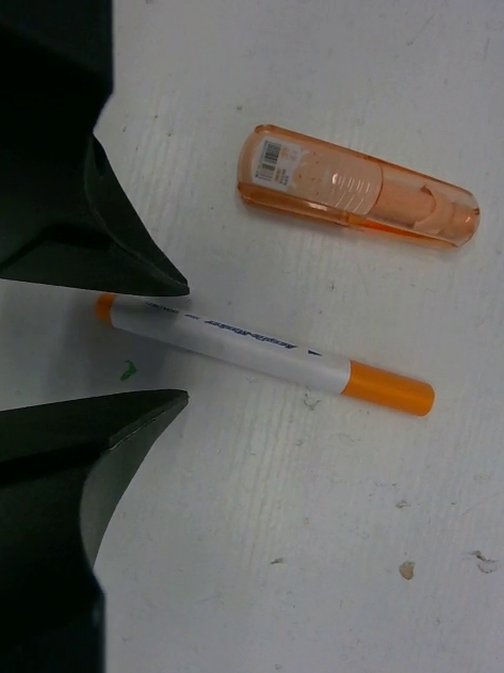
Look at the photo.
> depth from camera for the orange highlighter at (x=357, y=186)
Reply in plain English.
The camera sees the orange highlighter at (x=357, y=186) at a depth of 14.2cm.
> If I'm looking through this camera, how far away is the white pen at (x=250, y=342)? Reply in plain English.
The white pen at (x=250, y=342) has a depth from the camera of 15.3cm.
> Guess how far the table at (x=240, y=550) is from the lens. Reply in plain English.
The depth of the table at (x=240, y=550) is 15.3cm.
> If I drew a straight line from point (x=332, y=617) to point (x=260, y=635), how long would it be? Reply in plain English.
Measured point to point, point (x=332, y=617) and point (x=260, y=635) are 2.8cm apart.
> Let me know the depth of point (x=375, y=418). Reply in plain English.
The distance between the lens and point (x=375, y=418) is 15.2cm.
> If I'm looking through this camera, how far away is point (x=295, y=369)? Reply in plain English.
The distance between the lens and point (x=295, y=369) is 15.1cm.
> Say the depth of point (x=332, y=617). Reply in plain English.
Point (x=332, y=617) lies at roughly 15.1cm from the camera.
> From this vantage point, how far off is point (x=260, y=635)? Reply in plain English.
Judging by eye, point (x=260, y=635) is 15.1cm from the camera.
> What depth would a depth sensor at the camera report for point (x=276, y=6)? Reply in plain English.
In camera coordinates, point (x=276, y=6) has a depth of 15.8cm.
